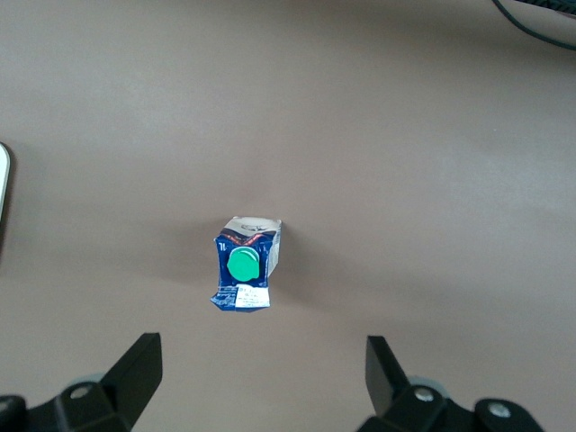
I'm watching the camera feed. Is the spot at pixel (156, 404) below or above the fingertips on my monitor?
below
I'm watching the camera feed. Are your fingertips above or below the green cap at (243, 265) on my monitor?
below
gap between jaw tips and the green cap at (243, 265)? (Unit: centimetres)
17.5
